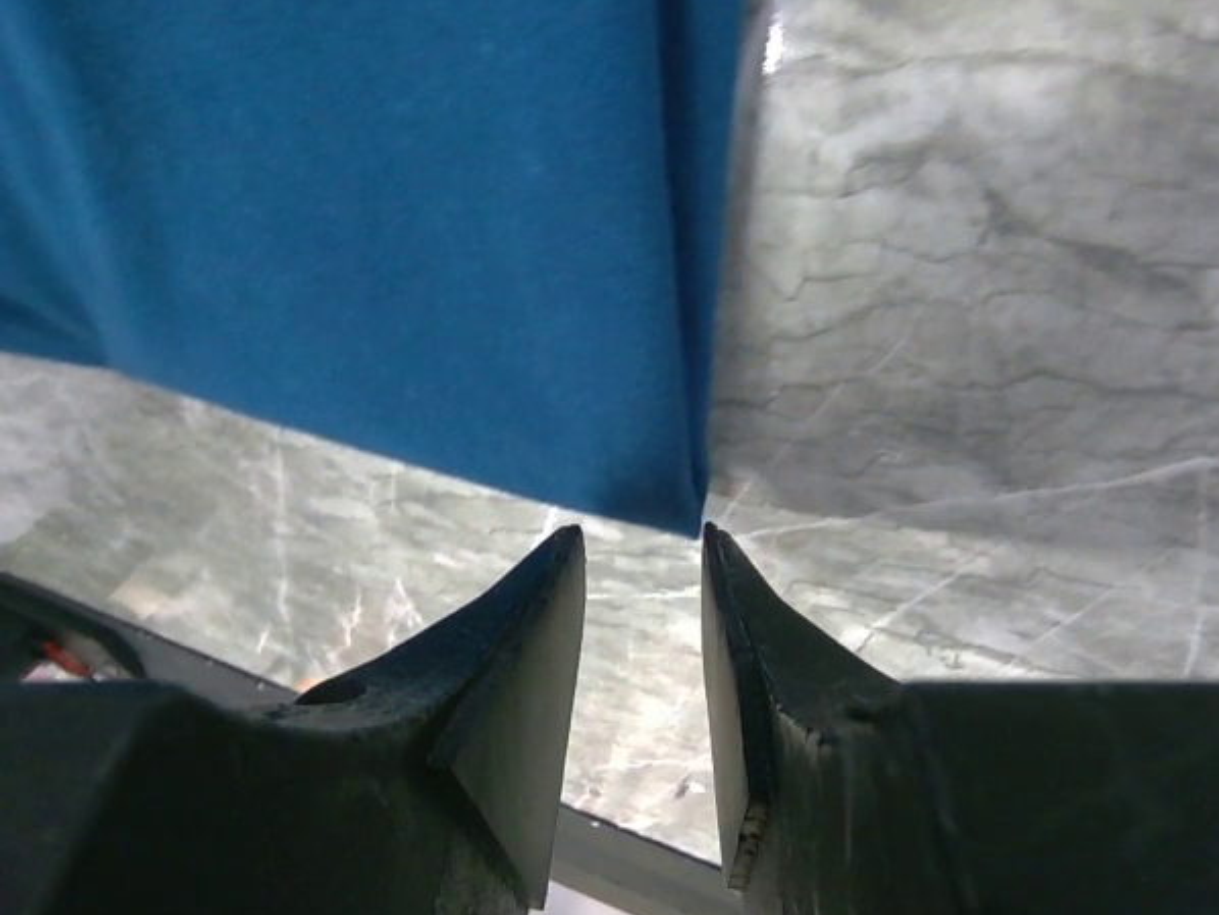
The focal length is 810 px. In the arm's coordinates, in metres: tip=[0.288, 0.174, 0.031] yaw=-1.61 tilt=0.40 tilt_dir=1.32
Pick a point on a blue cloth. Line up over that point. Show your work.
Blue cloth: at (396, 206)
Going straight down, the gripper lands at: (661, 506)
Error right in the image ≈ -0.044 m
Error up in the image ≈ 0.055 m
Image right, in the arm's axes = (cos(yaw), sin(yaw)) = (cos(-1.61), sin(-1.61)) = (-0.039, -0.999)
Image up, in the arm's axes = (-sin(yaw), cos(yaw)) = (0.999, -0.039)
Move = error right × image right + error up × image up = -0.044 × (-0.039, -0.999) + 0.055 × (0.999, -0.039) = (0.057, 0.042) m
Goal = tip + move = (0.288, 0.174) + (0.057, 0.042) = (0.345, 0.216) m
Distance to move = √(0.057² + 0.042²) = 0.071 m
Lined up before moving (within 0.02 m)? 0.071 ≥ 0.02, so no
